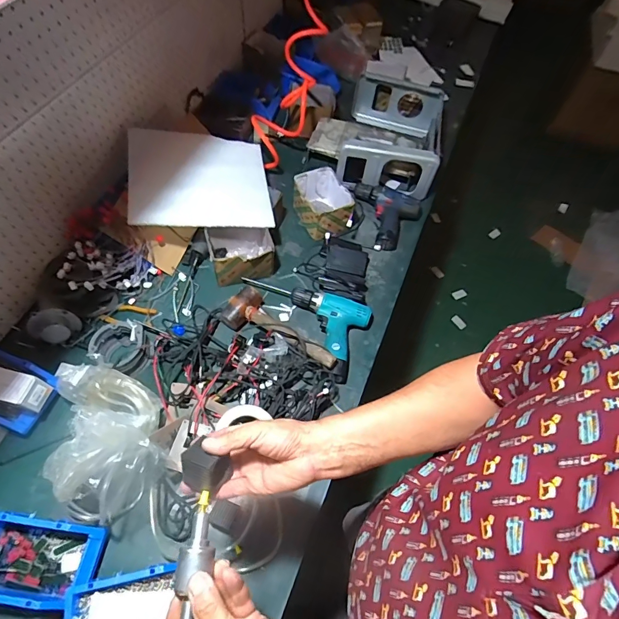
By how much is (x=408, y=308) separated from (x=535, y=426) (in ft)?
5.34

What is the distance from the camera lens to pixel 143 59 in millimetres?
933

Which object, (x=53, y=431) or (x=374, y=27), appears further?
(x=374, y=27)

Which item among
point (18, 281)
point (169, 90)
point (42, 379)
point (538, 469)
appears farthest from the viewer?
point (169, 90)

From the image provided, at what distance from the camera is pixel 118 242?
0.87 m

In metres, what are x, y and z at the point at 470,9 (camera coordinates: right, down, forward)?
(0.673, -1.247, 1.743)

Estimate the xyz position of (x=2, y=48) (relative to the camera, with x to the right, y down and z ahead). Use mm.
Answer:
(-485, -409, 646)

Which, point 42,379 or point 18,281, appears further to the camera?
point 18,281

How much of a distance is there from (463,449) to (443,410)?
11.7 cm

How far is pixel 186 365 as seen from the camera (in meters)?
0.79

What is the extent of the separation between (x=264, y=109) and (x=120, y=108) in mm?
446

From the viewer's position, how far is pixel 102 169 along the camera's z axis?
0.93m

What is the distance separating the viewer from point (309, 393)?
30.97 inches

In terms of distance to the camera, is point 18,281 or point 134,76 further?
point 134,76

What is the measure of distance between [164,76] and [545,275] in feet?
6.38

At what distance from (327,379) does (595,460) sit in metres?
0.64

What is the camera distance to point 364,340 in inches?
35.67

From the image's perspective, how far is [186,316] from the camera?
88.2 centimetres

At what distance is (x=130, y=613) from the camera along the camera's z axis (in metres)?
0.56

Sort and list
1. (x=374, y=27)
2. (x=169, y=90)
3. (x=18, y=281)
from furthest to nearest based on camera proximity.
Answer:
(x=374, y=27), (x=169, y=90), (x=18, y=281)

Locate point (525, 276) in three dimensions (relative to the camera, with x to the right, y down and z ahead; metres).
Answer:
(1.102, -0.160, 2.038)

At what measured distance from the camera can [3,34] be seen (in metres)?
0.64

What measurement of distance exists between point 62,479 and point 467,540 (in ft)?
1.98
